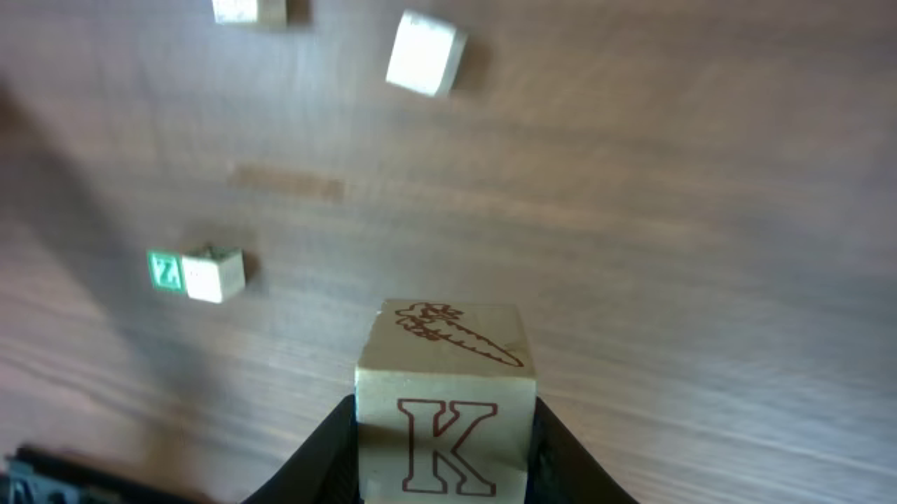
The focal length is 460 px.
Question: What would the shell-and-W cube located at [201, 273] measure tip to tip?
Options: 6.7 cm | 3.5 cm
Answer: 6.7 cm

Question: With the gripper opened to 2.1 cm, will the shell-and-W cube located at [201, 273] fit between the fingers?
Options: No | Yes
Answer: No

Question: How far off is the shell-and-W cube located at [201, 273] from whoever took this picture?
Options: 32.3 cm | 76.4 cm | 49.7 cm
Answer: 32.3 cm

Question: The cream cube located at [443, 371] from the shell-and-W cube located at [201, 273], distance?
Options: 30.0 cm | 15.0 cm | 59.8 cm | 7.5 cm
Answer: 30.0 cm

